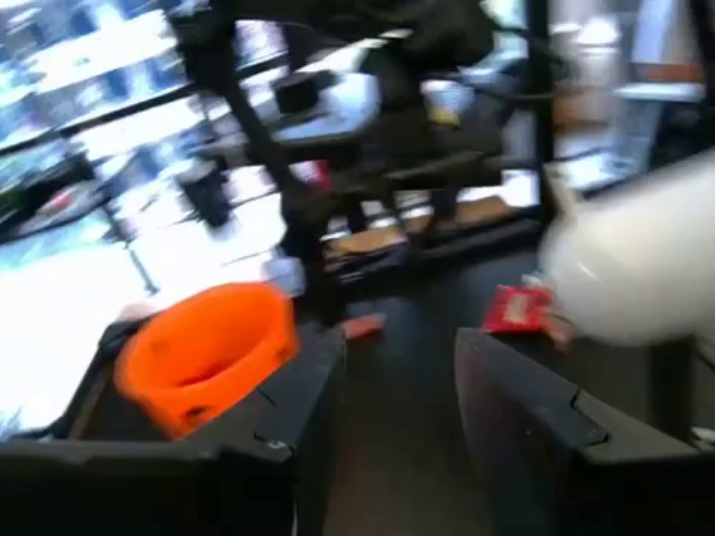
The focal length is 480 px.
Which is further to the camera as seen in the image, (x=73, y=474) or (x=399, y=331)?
(x=399, y=331)

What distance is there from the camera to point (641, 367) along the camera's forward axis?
49.2 centimetres

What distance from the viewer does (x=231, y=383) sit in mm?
434

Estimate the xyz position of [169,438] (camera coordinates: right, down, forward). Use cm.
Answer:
(-22.6, 20.4, 56.7)

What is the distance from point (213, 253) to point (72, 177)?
1045 mm

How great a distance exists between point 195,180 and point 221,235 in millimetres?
387

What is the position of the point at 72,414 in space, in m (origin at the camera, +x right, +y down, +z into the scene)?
(-0.386, 0.198, 0.634)

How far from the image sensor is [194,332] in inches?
22.40

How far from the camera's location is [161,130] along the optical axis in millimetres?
3375

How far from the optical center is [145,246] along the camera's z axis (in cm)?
332.5

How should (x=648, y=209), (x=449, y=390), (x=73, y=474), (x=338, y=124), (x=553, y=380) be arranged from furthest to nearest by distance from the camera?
(x=338, y=124) > (x=449, y=390) > (x=648, y=209) > (x=553, y=380) > (x=73, y=474)

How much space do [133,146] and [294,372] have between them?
376.5 centimetres

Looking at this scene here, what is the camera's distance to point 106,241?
3512 mm

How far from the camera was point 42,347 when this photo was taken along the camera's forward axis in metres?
2.551

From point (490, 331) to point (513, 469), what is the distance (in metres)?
0.528

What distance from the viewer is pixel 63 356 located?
2426 millimetres

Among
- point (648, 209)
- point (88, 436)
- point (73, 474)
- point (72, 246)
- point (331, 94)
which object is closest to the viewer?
point (73, 474)

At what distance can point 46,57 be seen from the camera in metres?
3.046

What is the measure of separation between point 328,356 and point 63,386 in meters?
2.569

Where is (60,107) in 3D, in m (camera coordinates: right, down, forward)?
(-2.008, -1.082, 3.184)

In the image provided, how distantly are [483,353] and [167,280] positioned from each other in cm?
296.1

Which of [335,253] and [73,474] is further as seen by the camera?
[335,253]

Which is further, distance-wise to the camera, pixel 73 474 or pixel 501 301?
pixel 501 301
